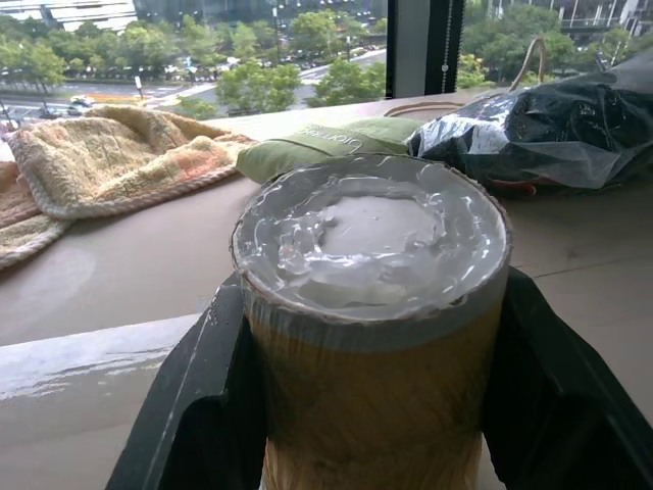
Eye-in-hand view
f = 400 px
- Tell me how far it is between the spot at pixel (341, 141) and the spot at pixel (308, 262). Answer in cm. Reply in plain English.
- Somewhere around 26.1 cm.
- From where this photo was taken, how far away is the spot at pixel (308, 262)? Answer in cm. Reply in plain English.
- The camera is 6.4 cm from the spot at pixel (308, 262).
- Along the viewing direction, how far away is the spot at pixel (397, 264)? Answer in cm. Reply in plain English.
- Looks like 6.3 cm.
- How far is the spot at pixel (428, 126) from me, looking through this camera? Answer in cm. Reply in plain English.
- Roughly 33.1 cm.
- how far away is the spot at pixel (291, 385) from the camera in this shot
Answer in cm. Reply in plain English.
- Around 6.4 cm.
